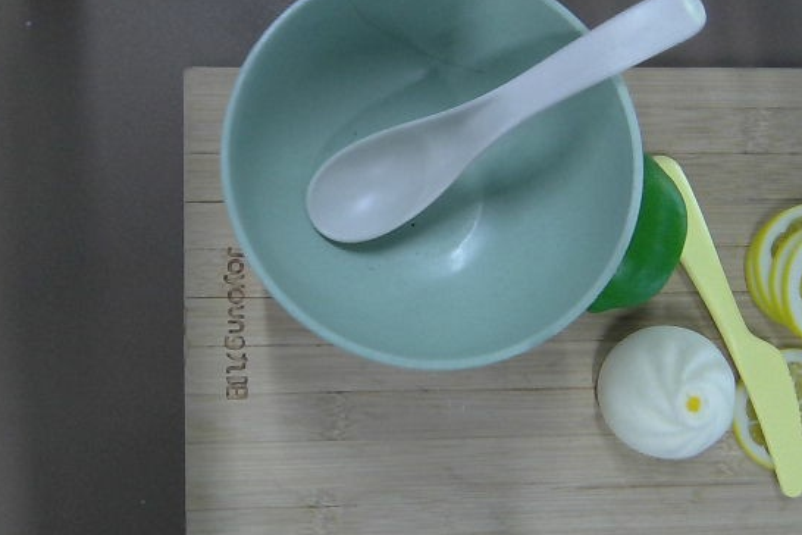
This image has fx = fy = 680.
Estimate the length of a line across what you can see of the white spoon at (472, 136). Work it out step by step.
Real span ≈ 14.9 cm
Endpoints: (310, 218), (704, 21)
Apparent span = √((704 - 310)² + (218 - 21)²) = 441 px
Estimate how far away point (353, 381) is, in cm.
32.1
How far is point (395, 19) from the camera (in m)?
0.249
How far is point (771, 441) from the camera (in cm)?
32.7
